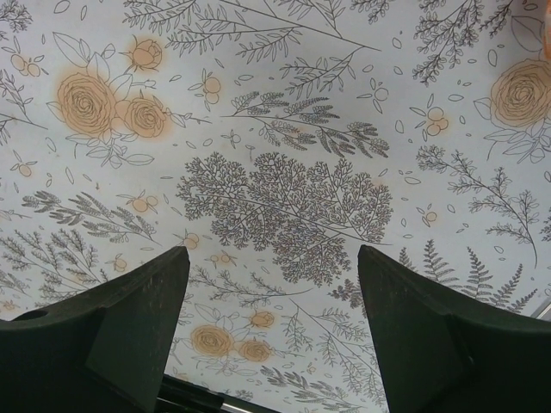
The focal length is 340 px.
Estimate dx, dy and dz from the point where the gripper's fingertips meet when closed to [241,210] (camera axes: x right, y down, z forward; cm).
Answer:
(-2.4, -1.9, 10.2)

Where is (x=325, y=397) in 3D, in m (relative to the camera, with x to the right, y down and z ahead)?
(0.049, 0.185, 0.330)

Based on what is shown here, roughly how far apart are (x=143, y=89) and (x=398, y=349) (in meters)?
0.210

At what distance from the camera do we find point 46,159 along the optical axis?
24.6 cm

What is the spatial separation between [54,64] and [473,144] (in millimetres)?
277

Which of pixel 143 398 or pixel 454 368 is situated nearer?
pixel 454 368

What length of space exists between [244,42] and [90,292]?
0.169 meters

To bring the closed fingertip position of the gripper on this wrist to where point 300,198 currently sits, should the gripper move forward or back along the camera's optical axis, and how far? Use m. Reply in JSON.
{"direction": "forward", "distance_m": 0.094}

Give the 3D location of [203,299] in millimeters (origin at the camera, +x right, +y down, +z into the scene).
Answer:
(-62, 77, 290)

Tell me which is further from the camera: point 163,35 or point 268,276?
point 268,276

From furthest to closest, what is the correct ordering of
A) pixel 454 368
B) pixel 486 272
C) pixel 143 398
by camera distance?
pixel 486 272
pixel 143 398
pixel 454 368

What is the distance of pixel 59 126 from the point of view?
0.235 m

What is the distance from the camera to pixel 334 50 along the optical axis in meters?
0.201

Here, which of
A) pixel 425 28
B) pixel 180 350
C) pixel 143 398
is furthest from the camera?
pixel 180 350

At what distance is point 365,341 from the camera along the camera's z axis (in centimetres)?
29.5

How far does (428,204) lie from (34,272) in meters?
0.328

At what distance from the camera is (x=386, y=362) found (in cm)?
11.2

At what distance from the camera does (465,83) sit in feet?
0.664

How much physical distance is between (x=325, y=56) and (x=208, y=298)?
209 mm

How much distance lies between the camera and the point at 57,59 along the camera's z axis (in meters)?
0.216

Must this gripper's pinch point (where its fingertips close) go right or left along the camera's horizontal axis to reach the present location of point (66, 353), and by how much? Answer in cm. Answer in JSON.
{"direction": "left", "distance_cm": 3.9}

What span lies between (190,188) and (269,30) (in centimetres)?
11.8

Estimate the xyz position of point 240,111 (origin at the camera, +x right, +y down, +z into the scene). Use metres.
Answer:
(-0.023, -0.065, 0.221)

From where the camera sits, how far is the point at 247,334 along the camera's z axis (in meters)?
0.302

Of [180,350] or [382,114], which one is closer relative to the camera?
[382,114]

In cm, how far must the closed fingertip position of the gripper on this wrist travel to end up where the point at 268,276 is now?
13.0

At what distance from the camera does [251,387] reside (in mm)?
332
